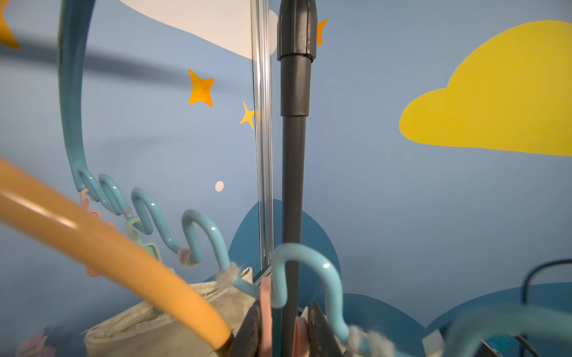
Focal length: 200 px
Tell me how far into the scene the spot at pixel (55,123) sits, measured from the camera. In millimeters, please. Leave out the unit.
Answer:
225
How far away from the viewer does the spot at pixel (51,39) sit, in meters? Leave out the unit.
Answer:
0.213
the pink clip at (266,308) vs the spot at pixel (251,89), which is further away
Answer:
spot at pixel (251,89)
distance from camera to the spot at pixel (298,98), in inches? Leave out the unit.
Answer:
6.6
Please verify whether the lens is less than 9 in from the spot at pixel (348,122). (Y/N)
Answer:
N.
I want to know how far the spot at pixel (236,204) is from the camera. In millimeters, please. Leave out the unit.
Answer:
523
